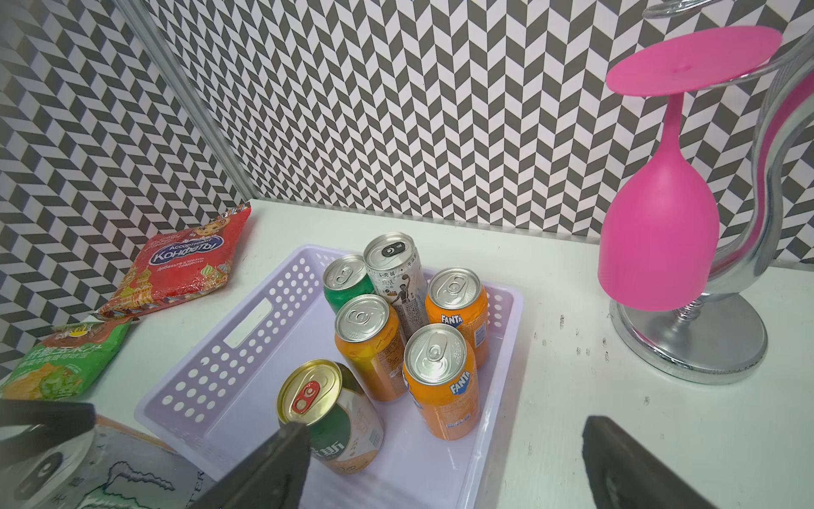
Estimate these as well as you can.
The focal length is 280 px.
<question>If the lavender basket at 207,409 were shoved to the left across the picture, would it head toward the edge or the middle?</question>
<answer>the edge</answer>
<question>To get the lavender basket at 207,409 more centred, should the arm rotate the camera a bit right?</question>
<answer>no</answer>
